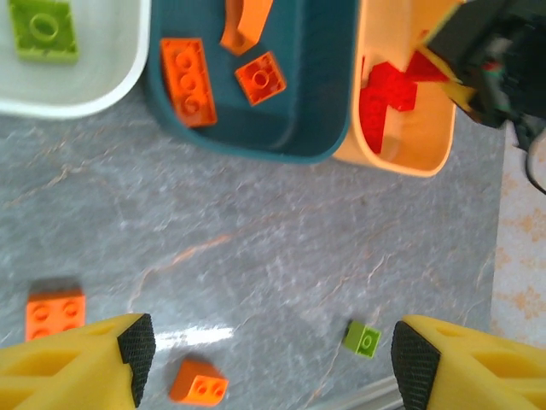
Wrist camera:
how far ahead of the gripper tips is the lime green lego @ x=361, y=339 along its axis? 20.6 centimeters
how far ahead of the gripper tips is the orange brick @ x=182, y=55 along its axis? 20.4 centimeters
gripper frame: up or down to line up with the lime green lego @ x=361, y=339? down
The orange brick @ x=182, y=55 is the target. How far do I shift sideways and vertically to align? left by 6.9 centimeters, up by 6.5 centimeters
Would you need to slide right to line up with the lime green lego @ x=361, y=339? yep
